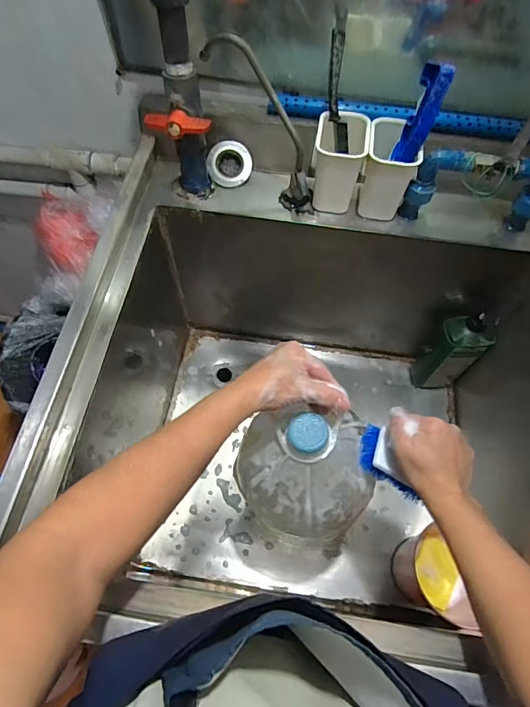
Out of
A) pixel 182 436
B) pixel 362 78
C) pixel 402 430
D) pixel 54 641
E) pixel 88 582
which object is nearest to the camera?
pixel 54 641

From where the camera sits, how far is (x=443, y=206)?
674 mm

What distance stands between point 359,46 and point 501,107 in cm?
22.8

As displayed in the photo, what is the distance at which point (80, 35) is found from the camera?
645 mm

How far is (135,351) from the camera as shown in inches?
39.96

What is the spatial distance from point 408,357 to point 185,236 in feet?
1.943

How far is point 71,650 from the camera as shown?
26.7cm

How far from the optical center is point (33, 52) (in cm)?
69.7

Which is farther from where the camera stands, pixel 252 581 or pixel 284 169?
pixel 252 581

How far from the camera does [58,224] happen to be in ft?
2.876

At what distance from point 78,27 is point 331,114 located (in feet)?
1.297

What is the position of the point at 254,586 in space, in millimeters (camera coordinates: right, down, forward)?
(-20, 416, 776)

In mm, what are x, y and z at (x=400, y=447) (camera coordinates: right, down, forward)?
(146, 101, 467)

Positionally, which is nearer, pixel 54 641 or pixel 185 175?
pixel 54 641

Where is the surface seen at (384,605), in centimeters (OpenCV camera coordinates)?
(21.2, 44.5, 76.8)

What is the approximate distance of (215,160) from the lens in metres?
0.689

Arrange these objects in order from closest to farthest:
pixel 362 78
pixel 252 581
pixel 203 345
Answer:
1. pixel 362 78
2. pixel 252 581
3. pixel 203 345

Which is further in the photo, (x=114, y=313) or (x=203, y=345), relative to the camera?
(x=203, y=345)

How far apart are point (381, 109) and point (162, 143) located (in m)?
0.349

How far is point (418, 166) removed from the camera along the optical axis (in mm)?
600

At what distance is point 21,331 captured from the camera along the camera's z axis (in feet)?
3.086

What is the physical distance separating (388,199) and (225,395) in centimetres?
41.0

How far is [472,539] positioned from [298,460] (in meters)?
0.188
